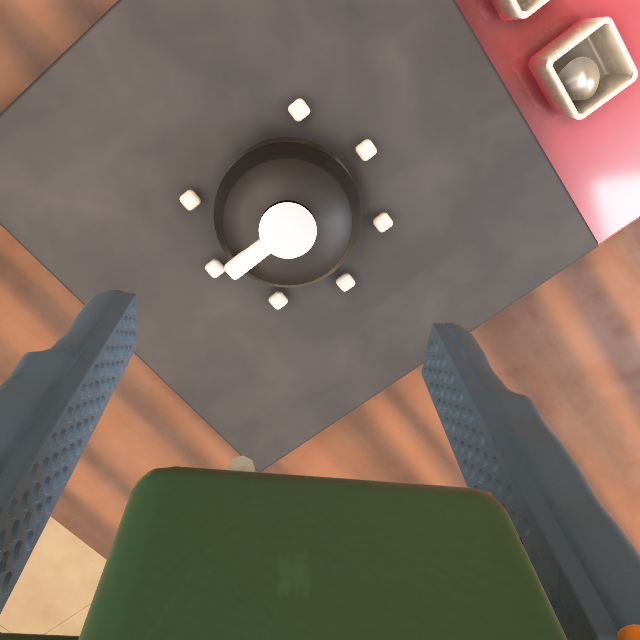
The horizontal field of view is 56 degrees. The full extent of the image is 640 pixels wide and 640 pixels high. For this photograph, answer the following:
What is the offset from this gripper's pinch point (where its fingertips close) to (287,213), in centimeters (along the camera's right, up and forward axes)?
(-0.3, 4.8, 7.8)

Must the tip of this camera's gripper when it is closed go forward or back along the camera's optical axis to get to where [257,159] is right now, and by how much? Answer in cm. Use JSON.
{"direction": "forward", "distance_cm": 8.1}

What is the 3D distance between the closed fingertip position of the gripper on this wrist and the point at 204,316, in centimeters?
14.3

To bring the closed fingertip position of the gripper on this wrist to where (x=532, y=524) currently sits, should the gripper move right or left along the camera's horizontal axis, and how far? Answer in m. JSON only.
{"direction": "right", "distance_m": 0.045}

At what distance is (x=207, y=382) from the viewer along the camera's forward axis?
318 millimetres

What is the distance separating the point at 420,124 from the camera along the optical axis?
0.881 feet

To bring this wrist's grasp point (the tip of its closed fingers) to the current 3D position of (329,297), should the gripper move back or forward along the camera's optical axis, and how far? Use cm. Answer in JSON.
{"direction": "forward", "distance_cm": 13.3}

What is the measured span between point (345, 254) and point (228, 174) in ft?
0.201

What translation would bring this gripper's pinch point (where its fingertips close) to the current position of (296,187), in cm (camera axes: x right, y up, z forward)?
(0.0, 5.8, 7.7)

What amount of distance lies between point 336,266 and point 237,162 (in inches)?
2.45

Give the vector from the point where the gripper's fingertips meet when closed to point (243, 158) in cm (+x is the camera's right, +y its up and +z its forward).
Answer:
(-2.3, 7.2, 8.6)

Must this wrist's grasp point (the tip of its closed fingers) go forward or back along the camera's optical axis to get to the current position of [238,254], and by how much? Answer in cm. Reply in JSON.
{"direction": "forward", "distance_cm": 8.9}

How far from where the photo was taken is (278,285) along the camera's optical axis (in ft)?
0.897

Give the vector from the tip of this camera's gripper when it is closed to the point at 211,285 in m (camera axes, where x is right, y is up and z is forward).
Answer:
(-0.044, 0.021, 0.127)

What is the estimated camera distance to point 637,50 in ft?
0.988

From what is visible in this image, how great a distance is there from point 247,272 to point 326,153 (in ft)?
0.204

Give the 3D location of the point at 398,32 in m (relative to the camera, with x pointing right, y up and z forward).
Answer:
(0.033, 0.121, 0.253)

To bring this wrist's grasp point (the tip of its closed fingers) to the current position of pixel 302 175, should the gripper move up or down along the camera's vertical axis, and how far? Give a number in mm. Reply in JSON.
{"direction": "up", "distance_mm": 63}

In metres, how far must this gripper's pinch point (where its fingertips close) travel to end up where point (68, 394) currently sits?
0.068

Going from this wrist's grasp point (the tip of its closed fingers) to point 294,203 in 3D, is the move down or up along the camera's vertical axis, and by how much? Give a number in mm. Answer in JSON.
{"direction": "up", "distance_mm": 52}
